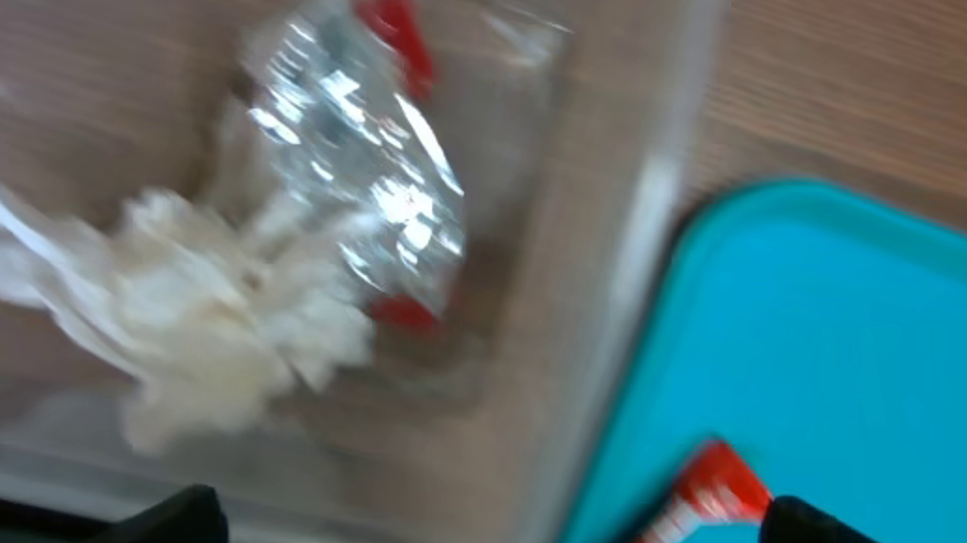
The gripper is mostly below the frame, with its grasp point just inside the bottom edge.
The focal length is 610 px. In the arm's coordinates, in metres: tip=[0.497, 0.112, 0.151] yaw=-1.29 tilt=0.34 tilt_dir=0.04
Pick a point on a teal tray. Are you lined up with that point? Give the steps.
Teal tray: pixel (863, 345)
Spot straight below the gripper: (460, 338)
Error right in the picture ≈ 0.172 m
Error up in the picture ≈ -0.005 m
Picture right, in the arm's axes = (cos(yaw), sin(yaw)) = (cos(-1.29), sin(-1.29)) = (0.277, -0.961)
Picture up, in the arm's axes = (-sin(yaw), cos(yaw)) = (0.961, 0.277)
Move = error right × picture right + error up × picture up = 0.172 × (0.277, -0.961) + (-0.005) × (0.961, 0.277) = (0.043, -0.167) m
Goal = tip + move = (0.497, 0.112) + (0.043, -0.167) = (0.540, -0.055) m
Length of the move = √(0.043² + (-0.167)²) = 0.172 m
Lined up (within 0.02 m)? 0.172 ≥ 0.02, so no
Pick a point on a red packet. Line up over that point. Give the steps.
Red packet: pixel (719, 495)
Spot straight below the gripper: (460, 338)
Error right in the picture ≈ 0.104 m
Error up in the picture ≈ -0.062 m
Picture right, in the arm's axes = (cos(yaw), sin(yaw)) = (cos(-1.29), sin(-1.29)) = (0.277, -0.961)
Picture up, in the arm's axes = (-sin(yaw), cos(yaw)) = (0.961, 0.277)
Move = error right × picture right + error up × picture up = 0.104 × (0.277, -0.961) + (-0.062) × (0.961, 0.277) = (-0.031, -0.117) m
Goal = tip + move = (0.497, 0.112) + (-0.031, -0.117) = (0.466, -0.005) m
Length of the move = √((-0.031)² + (-0.117)²) = 0.121 m
Lined up before moving (within 0.02 m)? 0.121 ≥ 0.02, so no
